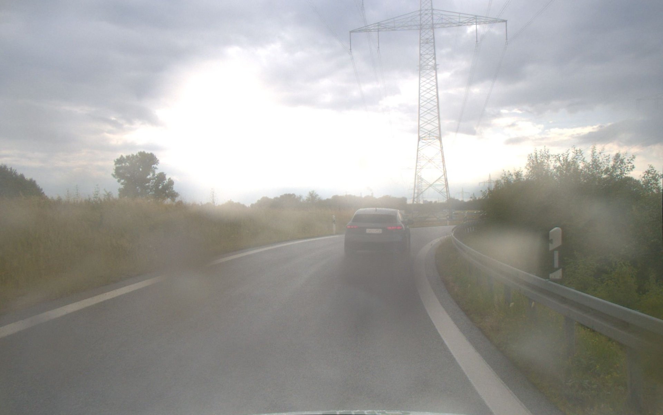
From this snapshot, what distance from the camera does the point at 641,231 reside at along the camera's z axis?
42.2 feet

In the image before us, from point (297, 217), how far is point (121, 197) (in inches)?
557

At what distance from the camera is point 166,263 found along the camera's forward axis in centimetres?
1447

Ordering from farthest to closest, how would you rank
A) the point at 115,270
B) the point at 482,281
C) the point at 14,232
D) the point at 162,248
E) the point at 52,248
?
the point at 162,248
the point at 52,248
the point at 14,232
the point at 115,270
the point at 482,281

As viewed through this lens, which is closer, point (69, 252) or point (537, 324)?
point (537, 324)

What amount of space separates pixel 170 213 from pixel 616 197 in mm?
19084

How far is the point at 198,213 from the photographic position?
29.3 metres

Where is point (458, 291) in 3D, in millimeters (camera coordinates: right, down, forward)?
(2223, 1517, 10196)

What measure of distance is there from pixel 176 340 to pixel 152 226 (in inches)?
760

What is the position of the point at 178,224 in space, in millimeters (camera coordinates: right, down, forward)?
(-6922, 866, 24400)

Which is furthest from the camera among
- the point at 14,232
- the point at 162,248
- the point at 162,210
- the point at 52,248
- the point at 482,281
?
the point at 162,210

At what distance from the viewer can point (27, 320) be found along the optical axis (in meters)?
6.98

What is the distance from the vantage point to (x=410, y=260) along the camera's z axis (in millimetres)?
14224

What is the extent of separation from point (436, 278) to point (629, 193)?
24.3 ft

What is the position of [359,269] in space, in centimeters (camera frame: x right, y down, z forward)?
(58, 160, 1432)

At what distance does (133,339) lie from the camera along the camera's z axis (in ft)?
20.4

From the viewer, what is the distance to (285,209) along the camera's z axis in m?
43.3

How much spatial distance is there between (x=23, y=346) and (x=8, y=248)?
9451 mm

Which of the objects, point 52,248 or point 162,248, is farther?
point 162,248

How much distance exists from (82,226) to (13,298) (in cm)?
921

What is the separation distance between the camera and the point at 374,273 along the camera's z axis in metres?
14.4

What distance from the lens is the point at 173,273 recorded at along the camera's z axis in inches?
473
